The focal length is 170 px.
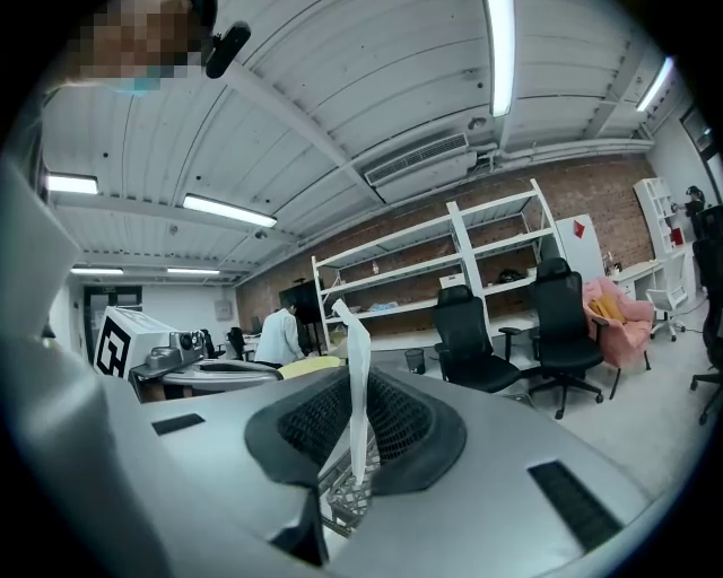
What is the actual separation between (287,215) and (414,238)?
2.04 meters

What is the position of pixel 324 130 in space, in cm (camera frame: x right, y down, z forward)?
(-35.9, -148.7, 126.9)

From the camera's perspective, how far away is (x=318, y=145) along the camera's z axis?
127.5 cm

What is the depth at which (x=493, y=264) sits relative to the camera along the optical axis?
71.43 inches

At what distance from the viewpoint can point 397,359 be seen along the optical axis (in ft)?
7.71

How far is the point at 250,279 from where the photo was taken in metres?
4.51

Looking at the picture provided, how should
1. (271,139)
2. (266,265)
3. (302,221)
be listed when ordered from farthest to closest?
(266,265)
(302,221)
(271,139)

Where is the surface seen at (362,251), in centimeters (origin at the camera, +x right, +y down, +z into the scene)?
(-0.5, -44.0, 211.9)

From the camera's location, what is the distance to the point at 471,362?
1208 mm

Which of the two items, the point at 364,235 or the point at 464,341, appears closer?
the point at 464,341

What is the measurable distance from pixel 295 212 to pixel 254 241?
1.27m

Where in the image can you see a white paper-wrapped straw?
[357,377]

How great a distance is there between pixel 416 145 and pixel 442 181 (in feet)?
2.02

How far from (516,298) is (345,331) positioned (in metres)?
2.24

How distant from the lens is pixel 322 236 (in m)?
2.98

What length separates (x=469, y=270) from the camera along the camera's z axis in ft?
4.83

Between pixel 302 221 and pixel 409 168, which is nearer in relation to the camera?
pixel 409 168

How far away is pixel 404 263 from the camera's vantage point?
2368mm
